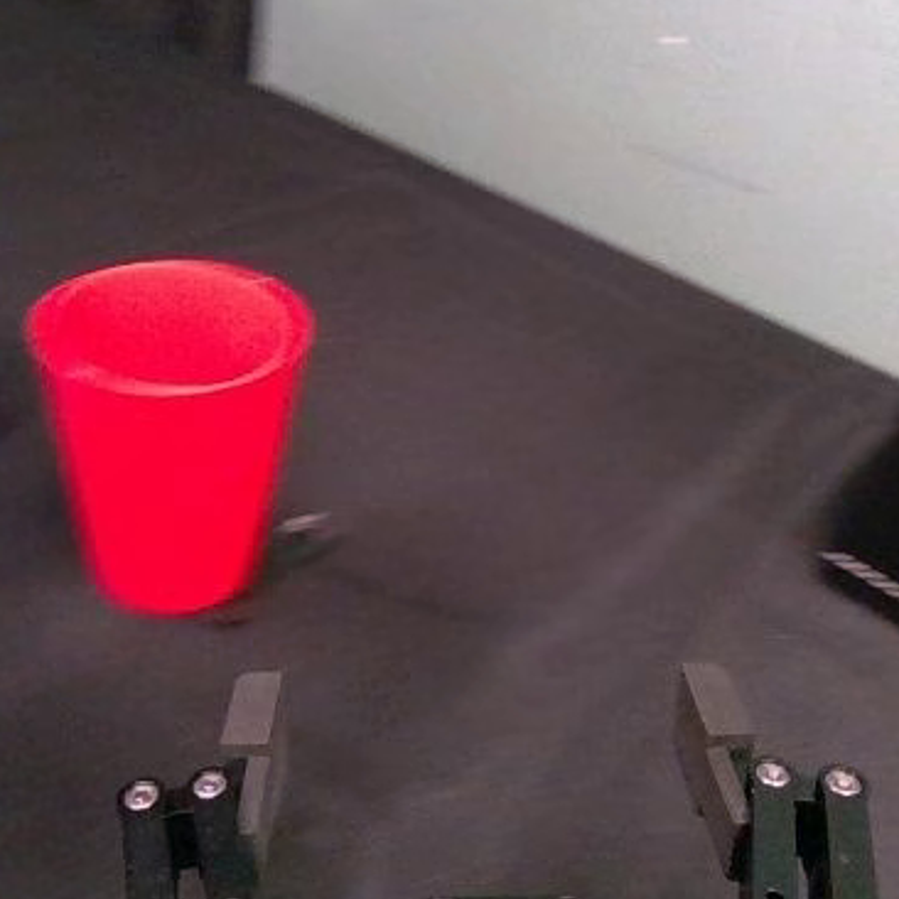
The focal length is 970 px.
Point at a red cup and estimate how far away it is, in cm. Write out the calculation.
Location: (168, 362)
Edge pixels: (152, 261), (238, 591)
Apparent size = √((238 - 152)² + (591 - 261)²) = 341 px
Actual size ≈ 9.5 cm
Distance = focal length × actual size / apparent size = 970 × 9.5 / 341 = 27.0 cm
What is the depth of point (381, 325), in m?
0.419
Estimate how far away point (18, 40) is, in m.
0.657
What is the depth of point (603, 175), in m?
0.845
